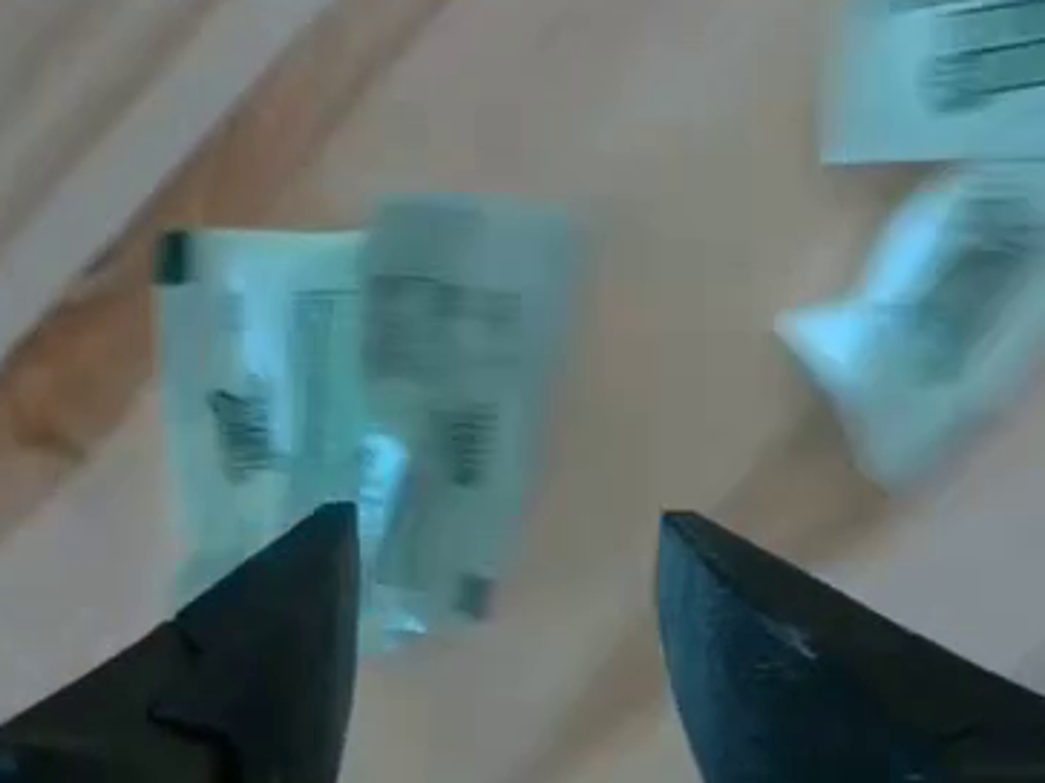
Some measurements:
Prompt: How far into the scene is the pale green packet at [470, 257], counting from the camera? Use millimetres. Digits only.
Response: 133

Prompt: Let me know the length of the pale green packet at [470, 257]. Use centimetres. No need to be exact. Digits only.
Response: 7

